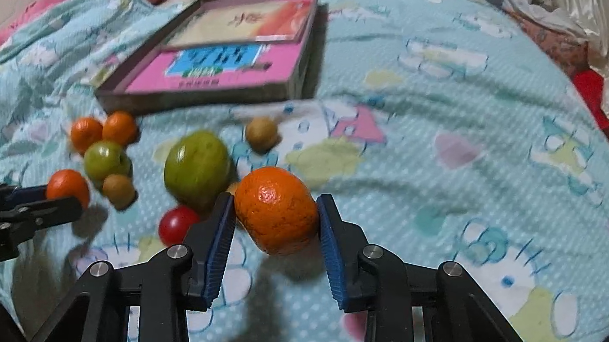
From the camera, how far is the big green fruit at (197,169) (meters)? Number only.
0.159
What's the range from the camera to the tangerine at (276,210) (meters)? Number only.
0.100
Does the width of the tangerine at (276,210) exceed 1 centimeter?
Yep
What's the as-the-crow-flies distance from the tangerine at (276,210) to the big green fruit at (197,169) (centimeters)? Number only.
7.7
